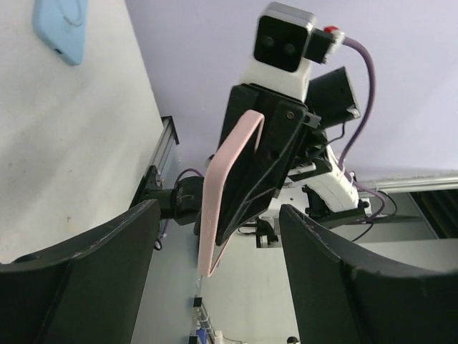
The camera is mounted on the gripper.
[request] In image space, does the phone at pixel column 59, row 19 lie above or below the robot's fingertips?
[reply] In the 2D image, the phone at pixel column 59, row 19 is above the robot's fingertips.
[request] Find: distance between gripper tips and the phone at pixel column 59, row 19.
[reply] Around 0.350 meters to the phone at pixel column 59, row 19.
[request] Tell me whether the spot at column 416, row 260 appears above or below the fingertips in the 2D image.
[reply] The spot at column 416, row 260 appears below the fingertips in the 2D image.
